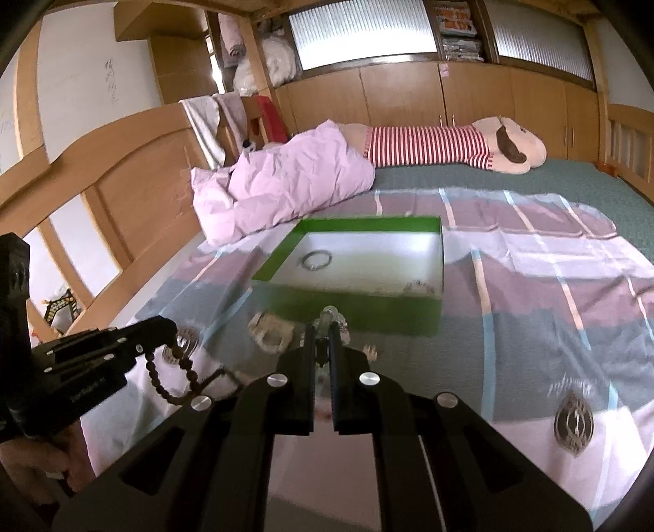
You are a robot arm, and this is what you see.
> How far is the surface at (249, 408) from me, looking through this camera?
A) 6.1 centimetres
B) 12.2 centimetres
A
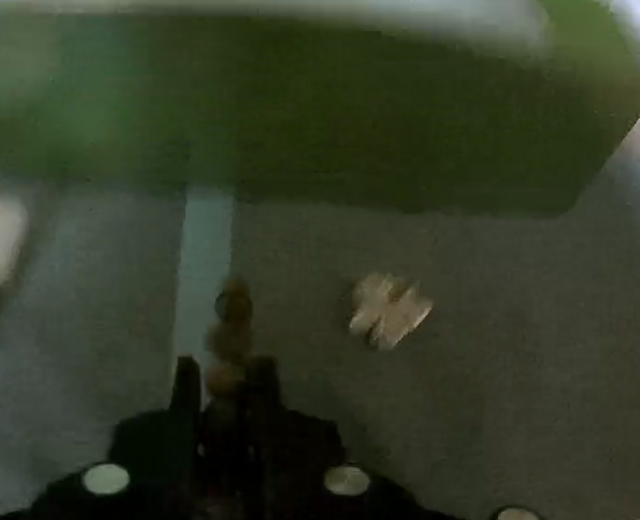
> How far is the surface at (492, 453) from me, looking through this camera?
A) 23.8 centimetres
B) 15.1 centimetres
B
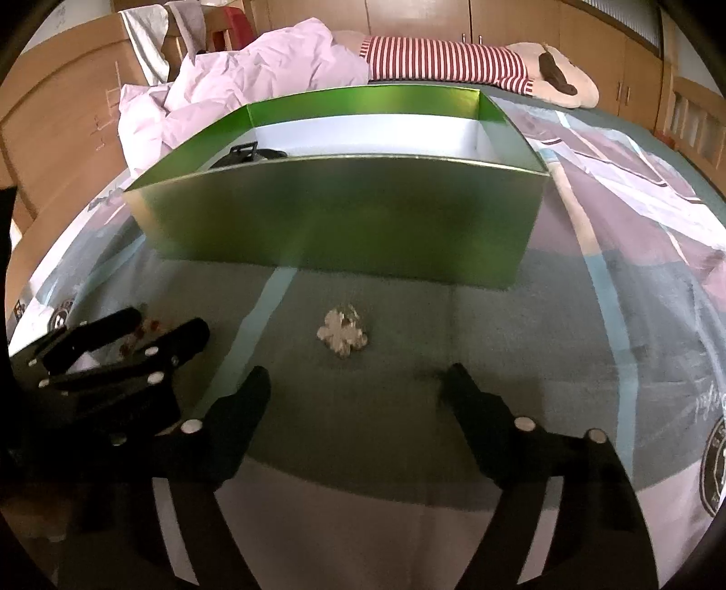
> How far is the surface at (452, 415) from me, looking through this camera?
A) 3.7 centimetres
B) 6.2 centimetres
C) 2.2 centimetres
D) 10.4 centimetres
D
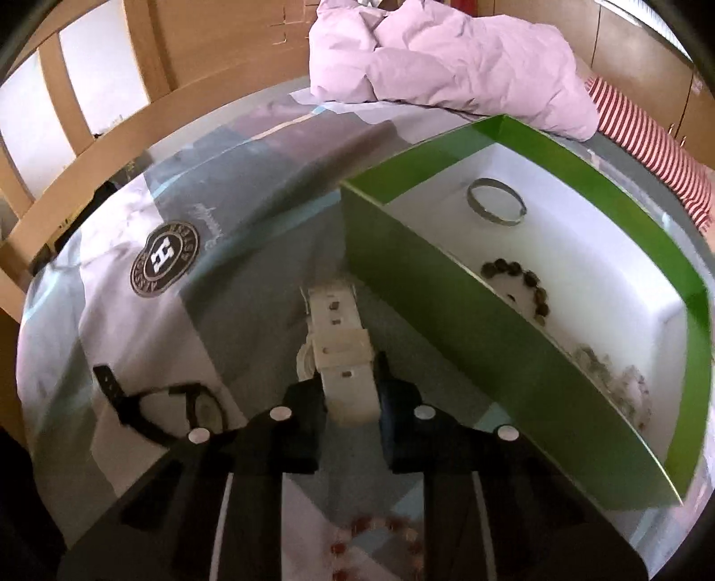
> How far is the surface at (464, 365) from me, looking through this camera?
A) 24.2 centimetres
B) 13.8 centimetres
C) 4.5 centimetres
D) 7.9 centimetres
B
